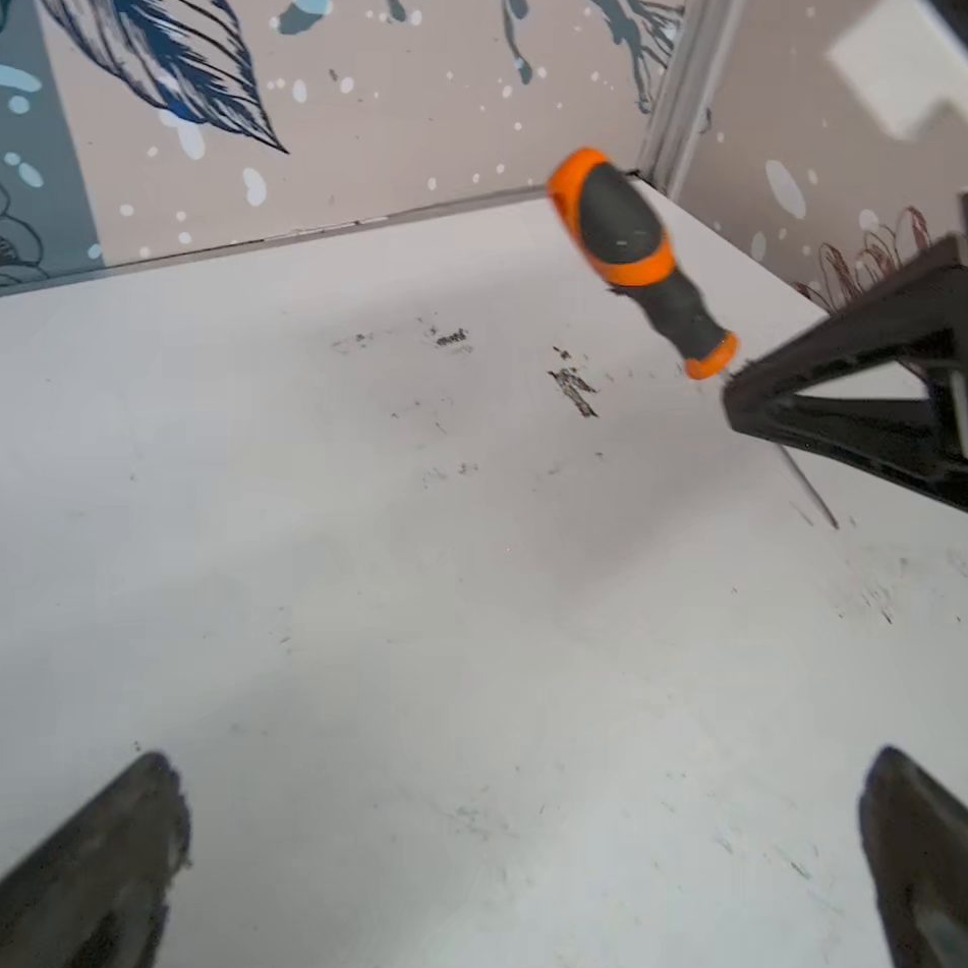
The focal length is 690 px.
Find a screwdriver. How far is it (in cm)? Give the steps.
Location: (612, 222)
Endpoints: (566, 160), (719, 372)
Size in the image = sqrt((719 - 566)^2 + (372 - 160)^2) = 261 px
True size ≈ 7.9 cm
Depth = focal length * true size / size in the image = 690 * 7.9 / 261 = 20.9 cm
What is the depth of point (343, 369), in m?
0.435
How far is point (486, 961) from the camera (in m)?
0.236
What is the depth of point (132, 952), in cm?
8.3
